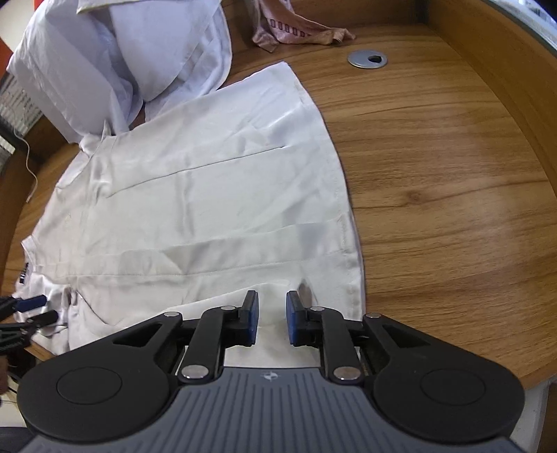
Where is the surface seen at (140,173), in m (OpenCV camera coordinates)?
(-0.197, -0.096, 0.359)

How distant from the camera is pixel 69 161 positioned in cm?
52.8

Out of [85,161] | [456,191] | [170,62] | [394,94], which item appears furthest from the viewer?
[85,161]

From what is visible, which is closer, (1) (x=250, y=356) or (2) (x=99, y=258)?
(1) (x=250, y=356)

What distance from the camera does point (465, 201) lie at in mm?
199

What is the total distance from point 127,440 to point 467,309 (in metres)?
0.234

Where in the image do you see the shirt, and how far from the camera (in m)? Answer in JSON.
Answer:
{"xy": [208, 194], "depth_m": 0.296}

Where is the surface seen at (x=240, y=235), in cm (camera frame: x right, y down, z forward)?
(-2.9, -0.1, 25.8)

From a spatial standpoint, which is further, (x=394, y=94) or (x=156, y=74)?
(x=156, y=74)

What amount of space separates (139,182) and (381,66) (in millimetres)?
402

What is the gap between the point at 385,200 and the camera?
0.228 metres

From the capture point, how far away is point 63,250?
36.9cm

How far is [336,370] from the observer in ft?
0.195

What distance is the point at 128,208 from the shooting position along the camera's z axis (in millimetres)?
338

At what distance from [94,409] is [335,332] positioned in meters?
0.074

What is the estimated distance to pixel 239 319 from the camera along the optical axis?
9.9cm

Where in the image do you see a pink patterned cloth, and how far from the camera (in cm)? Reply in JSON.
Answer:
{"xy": [296, 31], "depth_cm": 38.0}

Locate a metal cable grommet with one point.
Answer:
(367,59)

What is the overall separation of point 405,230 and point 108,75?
57.4 cm

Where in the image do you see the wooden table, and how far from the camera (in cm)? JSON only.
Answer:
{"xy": [452, 181], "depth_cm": 21.1}

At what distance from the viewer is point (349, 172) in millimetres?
251
